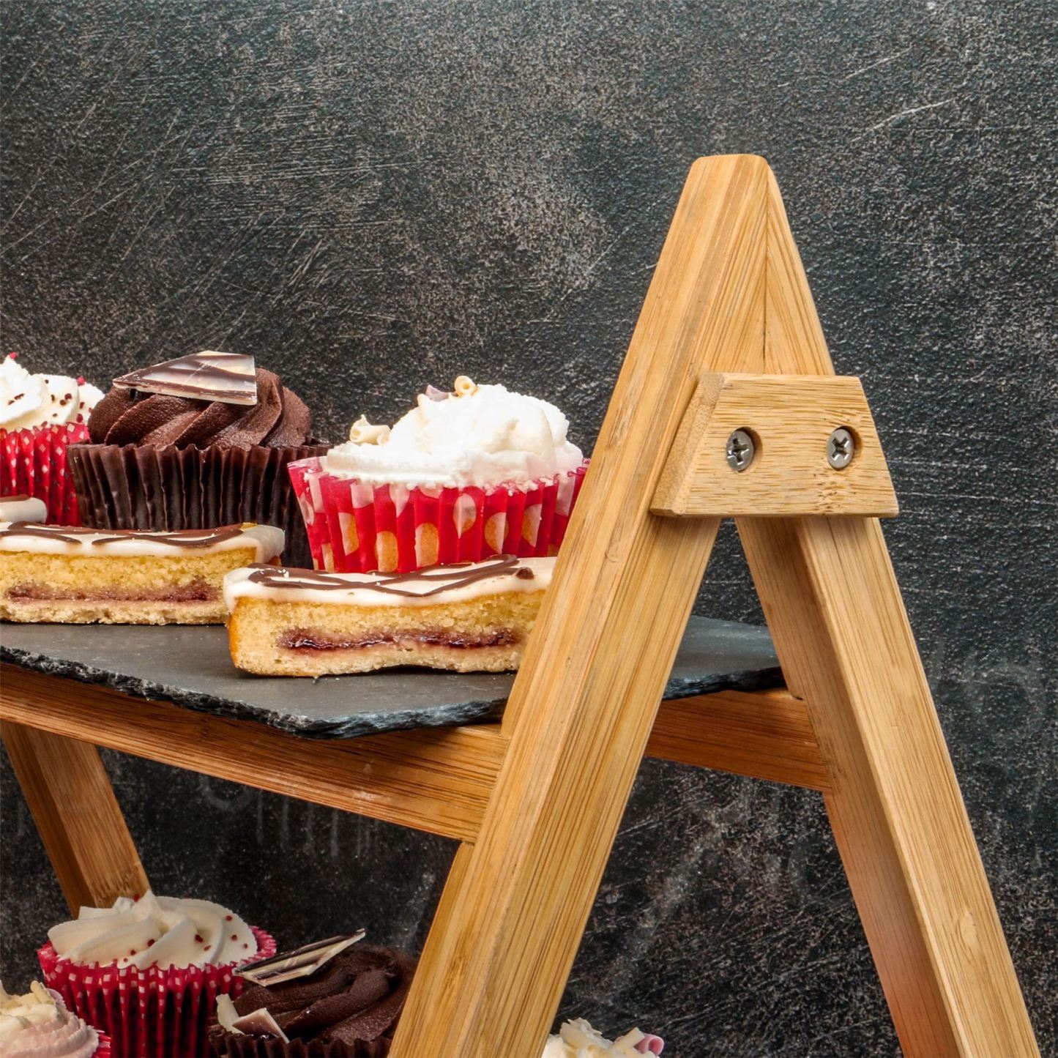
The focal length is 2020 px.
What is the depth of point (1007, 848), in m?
0.646
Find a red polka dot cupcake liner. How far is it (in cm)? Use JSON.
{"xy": [427, 520], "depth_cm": 48.6}
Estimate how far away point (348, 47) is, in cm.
73.7
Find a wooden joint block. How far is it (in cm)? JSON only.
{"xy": [775, 451], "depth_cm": 41.8}
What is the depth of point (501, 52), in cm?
70.7
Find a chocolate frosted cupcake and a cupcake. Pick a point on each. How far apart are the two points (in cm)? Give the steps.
Chocolate frosted cupcake: at (196, 449), depth ~ 54.5 cm
Cupcake: at (442, 484), depth ~ 47.9 cm
Difference in the image plane ~ 7.0 cm
Depth difference = 54.5 - 47.9 = 6.6 cm
Distance = sqrt(difference in the image plane**2 + depth difference**2) = sqrt(7.0**2 + 6.6**2) = 9.6 cm
